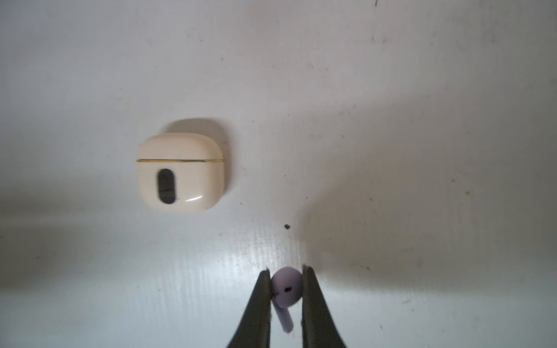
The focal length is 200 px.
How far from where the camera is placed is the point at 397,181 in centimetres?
10.7

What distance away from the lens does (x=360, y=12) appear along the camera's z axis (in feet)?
0.347

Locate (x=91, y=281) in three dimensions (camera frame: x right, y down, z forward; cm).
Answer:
(-14.7, 7.9, 14.9)

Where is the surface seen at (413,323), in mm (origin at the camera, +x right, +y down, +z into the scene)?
(73, 81, 110)

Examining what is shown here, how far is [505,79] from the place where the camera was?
0.096 m

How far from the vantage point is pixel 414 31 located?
4.01 inches

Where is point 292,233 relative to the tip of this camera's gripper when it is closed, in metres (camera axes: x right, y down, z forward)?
(0.005, -0.014, 0.024)

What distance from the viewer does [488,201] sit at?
0.327 feet

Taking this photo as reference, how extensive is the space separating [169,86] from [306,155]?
0.325 feet

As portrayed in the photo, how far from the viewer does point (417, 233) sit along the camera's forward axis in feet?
0.350

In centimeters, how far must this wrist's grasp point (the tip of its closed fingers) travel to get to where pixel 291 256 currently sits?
2.6

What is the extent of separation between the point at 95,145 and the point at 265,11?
0.146 metres

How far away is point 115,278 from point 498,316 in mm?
241

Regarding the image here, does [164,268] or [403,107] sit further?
[164,268]

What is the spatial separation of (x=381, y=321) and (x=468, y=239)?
6.3 centimetres

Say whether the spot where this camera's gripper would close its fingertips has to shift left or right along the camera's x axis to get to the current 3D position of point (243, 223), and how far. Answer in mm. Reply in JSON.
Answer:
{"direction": "left", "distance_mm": 25}

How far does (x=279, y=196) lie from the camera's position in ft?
0.391

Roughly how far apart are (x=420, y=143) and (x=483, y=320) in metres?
0.093

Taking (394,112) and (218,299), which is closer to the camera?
(394,112)

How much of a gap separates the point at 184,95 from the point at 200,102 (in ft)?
0.041

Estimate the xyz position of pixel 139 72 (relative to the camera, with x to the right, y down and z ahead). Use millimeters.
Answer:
(-97, -62, 131)

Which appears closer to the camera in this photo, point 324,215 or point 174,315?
point 324,215

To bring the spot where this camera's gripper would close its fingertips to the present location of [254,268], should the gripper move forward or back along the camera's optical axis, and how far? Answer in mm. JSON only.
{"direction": "forward", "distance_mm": 30}

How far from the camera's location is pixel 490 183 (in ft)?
0.325

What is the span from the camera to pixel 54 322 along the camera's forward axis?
0.159 m
